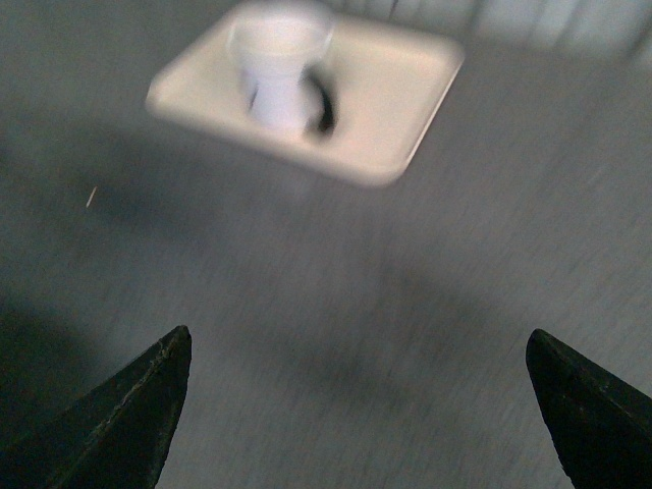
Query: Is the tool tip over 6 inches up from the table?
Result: Yes
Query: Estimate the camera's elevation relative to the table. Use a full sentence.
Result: The camera is 11.0 inches above the table.
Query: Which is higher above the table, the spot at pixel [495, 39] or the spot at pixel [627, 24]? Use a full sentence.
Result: Of the spot at pixel [495, 39] and the spot at pixel [627, 24], the spot at pixel [627, 24] is higher.
